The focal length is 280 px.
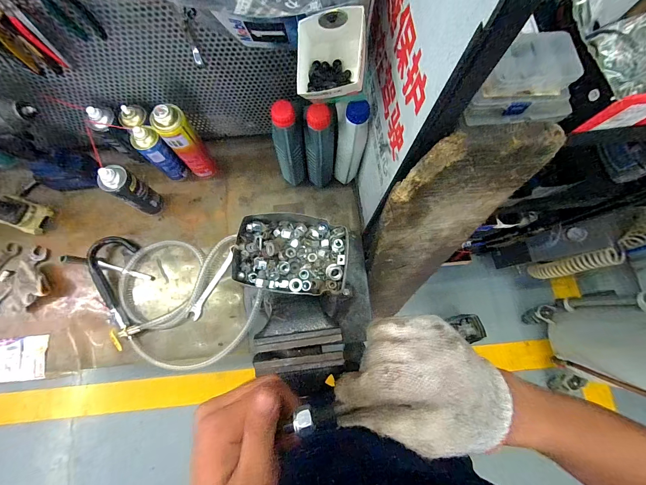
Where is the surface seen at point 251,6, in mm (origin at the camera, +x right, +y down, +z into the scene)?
(-89, -291, 347)

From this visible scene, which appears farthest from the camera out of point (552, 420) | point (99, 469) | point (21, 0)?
point (99, 469)

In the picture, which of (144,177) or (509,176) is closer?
(509,176)

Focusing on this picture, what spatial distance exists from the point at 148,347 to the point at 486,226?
3.783ft

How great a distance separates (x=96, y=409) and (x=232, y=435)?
1.722 metres

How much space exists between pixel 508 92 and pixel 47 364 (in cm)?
105.5

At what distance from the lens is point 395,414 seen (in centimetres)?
21.0

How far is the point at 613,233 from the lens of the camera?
1.027 meters

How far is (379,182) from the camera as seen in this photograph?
567 millimetres

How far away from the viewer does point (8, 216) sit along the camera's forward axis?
71.4 centimetres

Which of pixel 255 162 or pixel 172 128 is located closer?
pixel 172 128

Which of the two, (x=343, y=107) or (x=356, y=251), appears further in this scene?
(x=356, y=251)

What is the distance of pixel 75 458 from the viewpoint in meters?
1.315

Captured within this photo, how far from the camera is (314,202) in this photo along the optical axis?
77.4cm

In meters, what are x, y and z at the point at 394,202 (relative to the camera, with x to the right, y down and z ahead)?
(0.112, -0.062, 0.440)

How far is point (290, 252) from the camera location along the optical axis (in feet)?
1.632

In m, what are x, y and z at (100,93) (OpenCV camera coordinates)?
(-0.493, -0.331, 0.625)

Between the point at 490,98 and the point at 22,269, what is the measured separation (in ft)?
3.369

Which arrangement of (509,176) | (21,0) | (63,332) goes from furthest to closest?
(63,332) → (21,0) → (509,176)

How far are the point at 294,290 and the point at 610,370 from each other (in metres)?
1.454

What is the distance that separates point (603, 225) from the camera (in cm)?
101.7

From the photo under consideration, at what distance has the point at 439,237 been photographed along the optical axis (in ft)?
1.812

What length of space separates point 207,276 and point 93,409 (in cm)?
128.0
